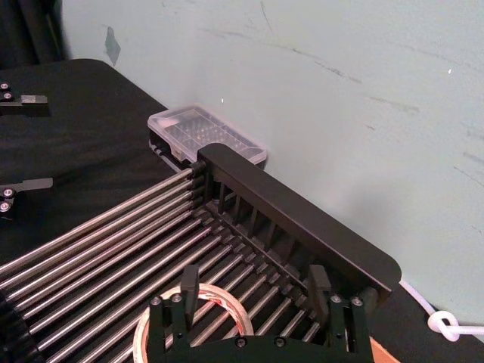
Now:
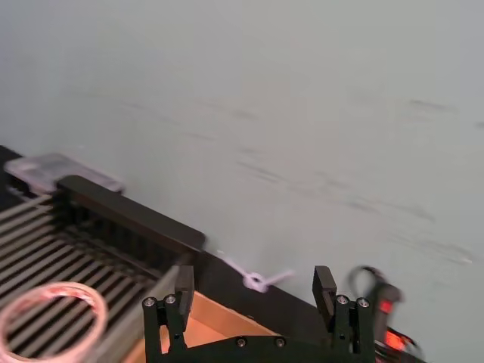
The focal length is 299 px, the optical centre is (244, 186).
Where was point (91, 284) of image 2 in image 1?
[233, 287]
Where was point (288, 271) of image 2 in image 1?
out of view
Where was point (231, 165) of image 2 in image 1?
[447, 155]
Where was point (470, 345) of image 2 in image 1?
out of view
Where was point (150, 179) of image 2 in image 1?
[304, 153]
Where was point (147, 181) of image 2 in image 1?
[299, 154]
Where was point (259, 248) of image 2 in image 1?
[461, 280]
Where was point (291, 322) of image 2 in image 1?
out of view
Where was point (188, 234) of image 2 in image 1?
[372, 258]
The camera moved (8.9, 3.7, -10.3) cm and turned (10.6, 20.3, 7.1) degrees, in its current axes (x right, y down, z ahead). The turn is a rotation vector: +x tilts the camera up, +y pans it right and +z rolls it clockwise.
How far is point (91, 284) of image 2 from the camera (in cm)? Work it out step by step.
Same point in image 1: (233, 287)
Lens distortion: small
Corrected for the turn = (233, 287) rotated by (-10.6, -20.3, -7.1) degrees = (134, 373)
Shift in y = 373 - 284 = 89 px
Pixels from centre = 373 - 186 = 187 px
Depth = (focal length * move down - pixels from centre * move ahead) / shift = (299 * 3.7 - 187 * (-10.3)) / 89 = (1106.3 - (-1926.1)) / 89 = 3032.4 / 89 = 34.1 cm
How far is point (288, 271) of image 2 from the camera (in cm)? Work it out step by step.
Same point in image 1: out of view, so can't triangulate
Depth by eye ~ 40.7 cm
